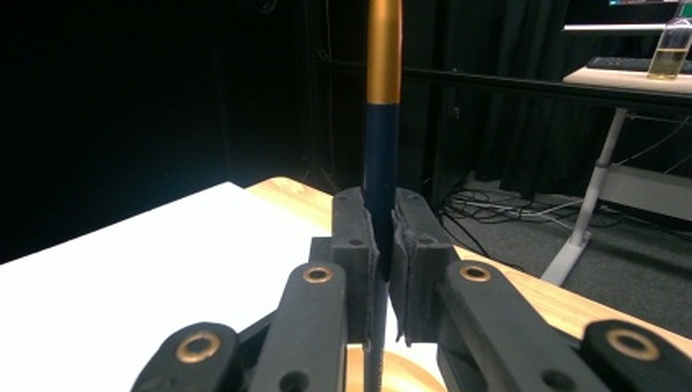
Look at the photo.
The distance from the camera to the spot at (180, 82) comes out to 1.11 m.
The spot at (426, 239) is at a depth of 0.08 m.
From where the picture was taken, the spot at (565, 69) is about 1.63 m away.
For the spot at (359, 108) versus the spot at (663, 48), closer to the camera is the spot at (663, 48).
